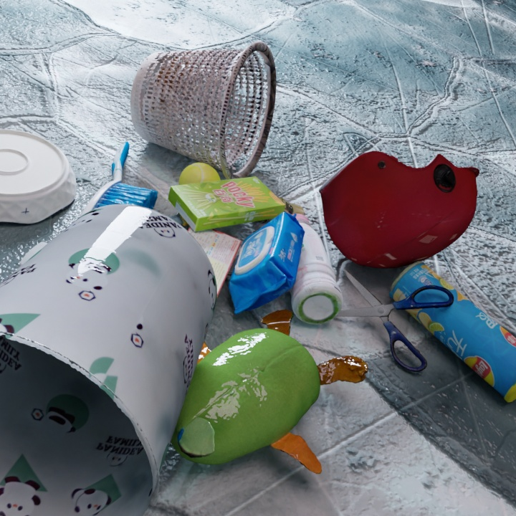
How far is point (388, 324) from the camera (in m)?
0.88
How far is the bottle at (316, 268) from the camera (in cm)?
93.6
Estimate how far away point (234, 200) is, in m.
0.96
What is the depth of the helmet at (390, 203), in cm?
96.3
